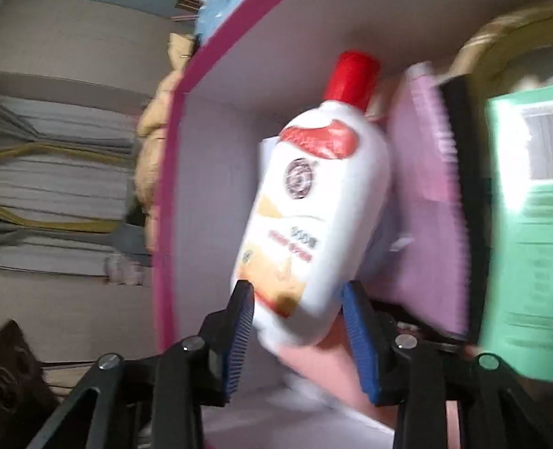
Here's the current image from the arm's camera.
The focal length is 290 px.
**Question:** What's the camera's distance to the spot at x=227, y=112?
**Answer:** 0.218m

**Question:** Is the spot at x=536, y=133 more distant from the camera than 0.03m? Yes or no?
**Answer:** yes

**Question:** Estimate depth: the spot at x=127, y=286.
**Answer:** 1.909m

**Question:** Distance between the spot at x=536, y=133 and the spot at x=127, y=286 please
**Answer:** 2.261m

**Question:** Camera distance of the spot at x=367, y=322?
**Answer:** 0.088m

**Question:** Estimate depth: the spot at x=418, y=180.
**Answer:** 0.098m

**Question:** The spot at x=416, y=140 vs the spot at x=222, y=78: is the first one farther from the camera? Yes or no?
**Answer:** no

